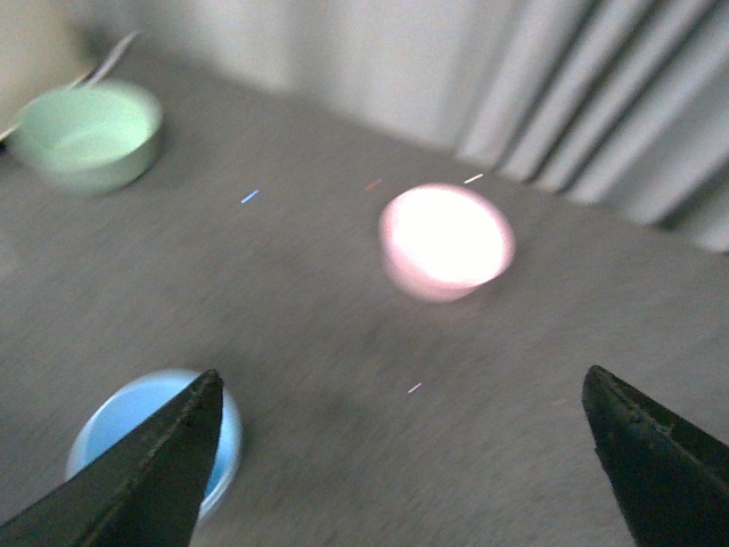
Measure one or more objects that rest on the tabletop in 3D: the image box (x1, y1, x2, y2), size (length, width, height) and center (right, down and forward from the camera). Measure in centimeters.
1. pink bowl: [379, 183, 515, 302]; [16.9, 12.3, 4.8]; [9.4, -2.9, 45.2] cm

